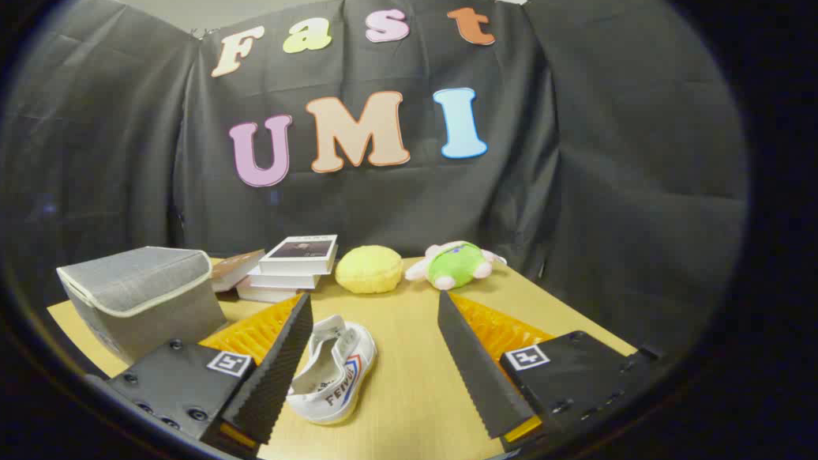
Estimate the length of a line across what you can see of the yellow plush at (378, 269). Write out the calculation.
True size ≈ 15.6 cm
Opposite edges: (336, 269), (402, 269)
Apparent size = 402 - 336 = 66 px
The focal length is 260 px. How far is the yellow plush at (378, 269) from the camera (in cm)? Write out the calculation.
Distance = focal length · true size / apparent size = 260 · 15.6 / 66 = 61.5 cm
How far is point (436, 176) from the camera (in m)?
0.992
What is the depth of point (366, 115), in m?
1.017
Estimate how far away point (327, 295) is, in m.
0.594
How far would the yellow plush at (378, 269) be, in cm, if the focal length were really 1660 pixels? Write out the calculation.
Distance = focal length · true size / apparent size = 1660 · 15.6 / 66 = 392.4 cm
